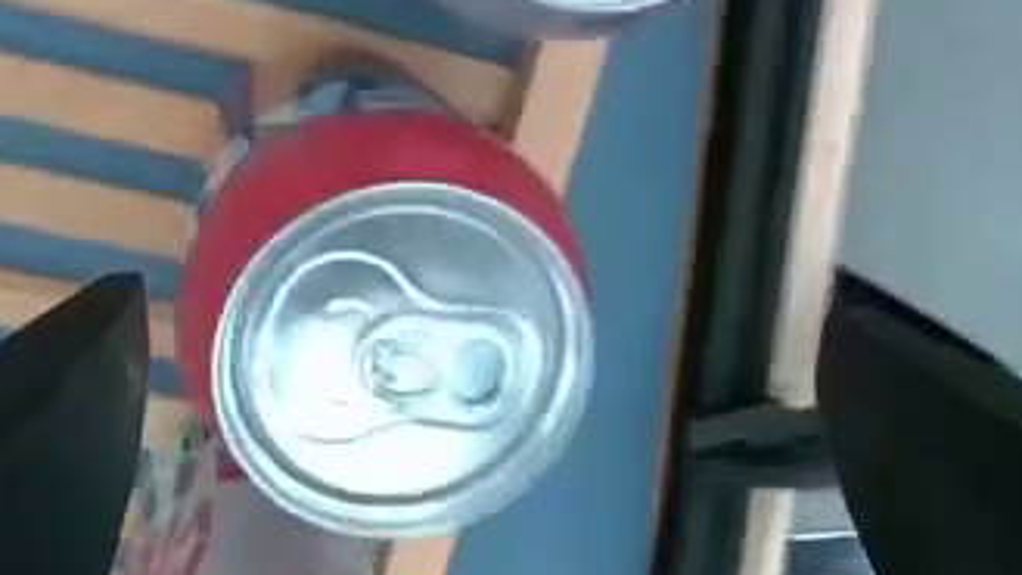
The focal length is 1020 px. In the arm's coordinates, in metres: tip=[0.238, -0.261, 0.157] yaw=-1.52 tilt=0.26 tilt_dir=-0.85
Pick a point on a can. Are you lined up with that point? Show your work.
Can: pixel (380, 290)
Going straight down, the gripper lands at: (433, 271)
Gap right in the image ≈ -0.007 m
Gap up in the image ≈ -0.003 m
Image right, in the arm's axes = (cos(yaw), sin(yaw)) = (cos(-1.52), sin(-1.52)) = (0.051, -0.999)
Image up, in the arm's axes = (-sin(yaw), cos(yaw)) = (0.999, 0.051)
Move = gap right · image right + gap up · image up = -0.007 · (0.051, -0.999) + (-0.003) · (0.999, 0.051) = (-0.003, 0.007) m
New position = tip + move = (0.238, -0.261) + (-0.003, 0.007) = (0.235, -0.254) m
Distance to move = √((-0.003)² + 0.007²) = 0.008 m
Lined up (within 0.02 m)? 0.008 < 0.02, so yes
